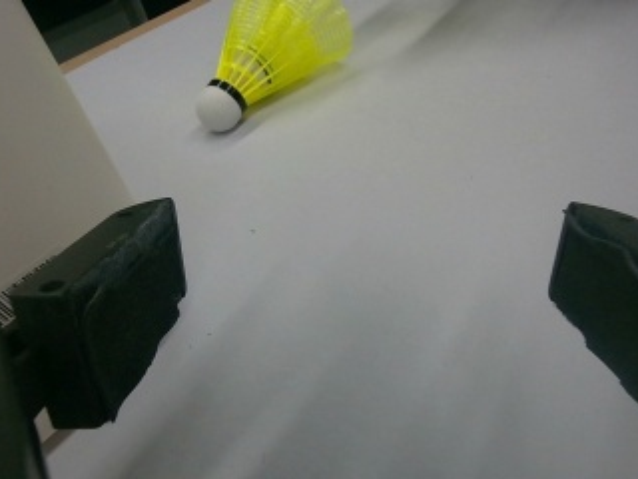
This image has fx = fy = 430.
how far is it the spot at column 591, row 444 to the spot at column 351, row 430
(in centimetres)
6.8 cm
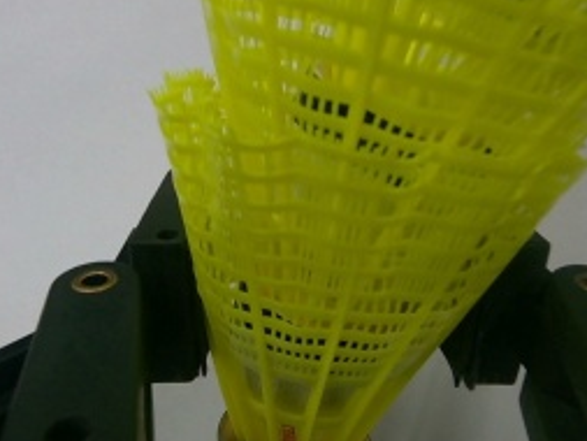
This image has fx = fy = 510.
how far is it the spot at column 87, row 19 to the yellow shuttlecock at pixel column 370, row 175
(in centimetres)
25.3 cm
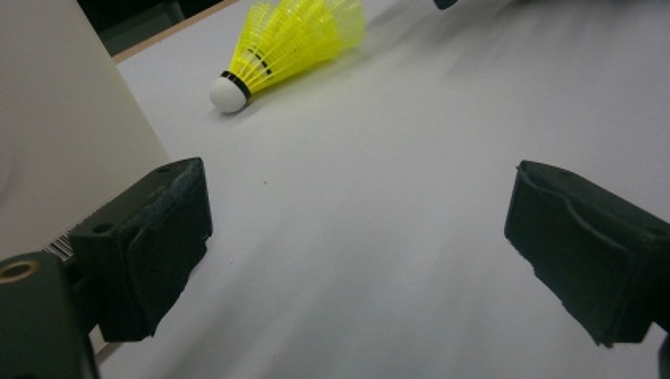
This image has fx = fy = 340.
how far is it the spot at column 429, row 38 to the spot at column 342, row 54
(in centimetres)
7.9 cm
